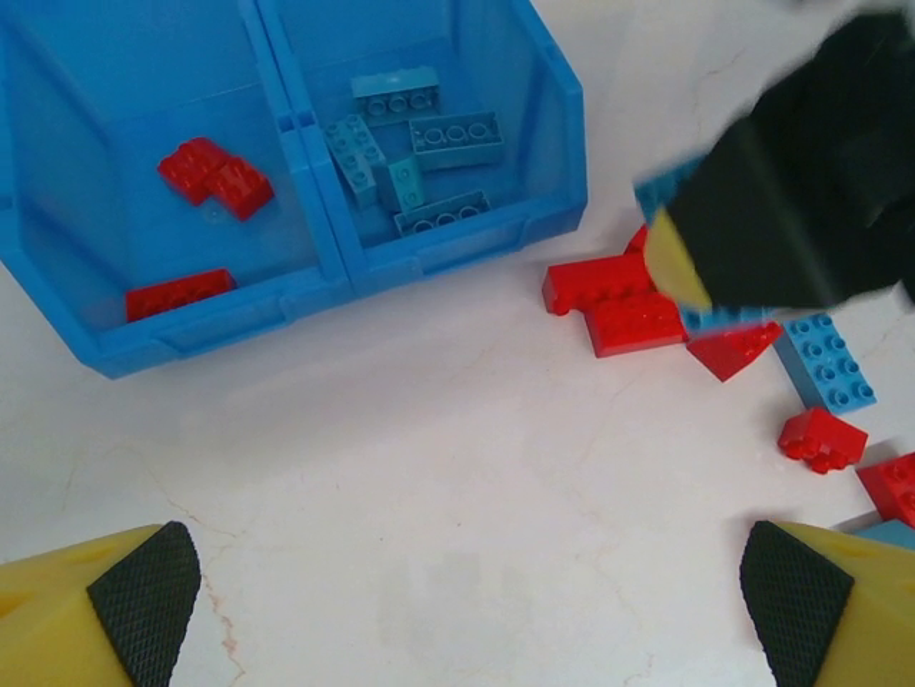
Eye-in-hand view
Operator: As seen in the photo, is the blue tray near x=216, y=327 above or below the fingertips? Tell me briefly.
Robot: In the photo, the blue tray near x=216, y=327 is above the fingertips.
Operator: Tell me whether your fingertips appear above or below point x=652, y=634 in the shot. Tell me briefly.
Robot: The fingertips appear above point x=652, y=634 in the shot.
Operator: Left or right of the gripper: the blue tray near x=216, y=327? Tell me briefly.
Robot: From what I can see, left.
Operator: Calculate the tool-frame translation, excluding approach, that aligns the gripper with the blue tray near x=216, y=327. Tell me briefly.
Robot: Move 14.2cm left and 5.9cm down.
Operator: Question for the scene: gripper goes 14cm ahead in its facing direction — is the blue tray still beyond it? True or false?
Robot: True
